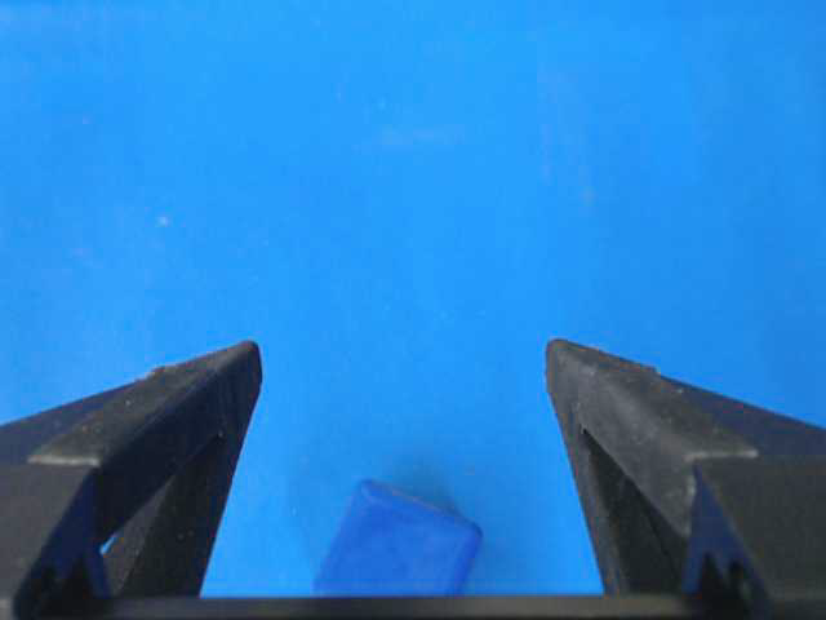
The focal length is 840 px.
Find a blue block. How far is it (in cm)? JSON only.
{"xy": [396, 545], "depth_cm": 24.1}
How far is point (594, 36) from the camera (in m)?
0.34
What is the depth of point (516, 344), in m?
0.30
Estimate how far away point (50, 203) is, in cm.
31.1
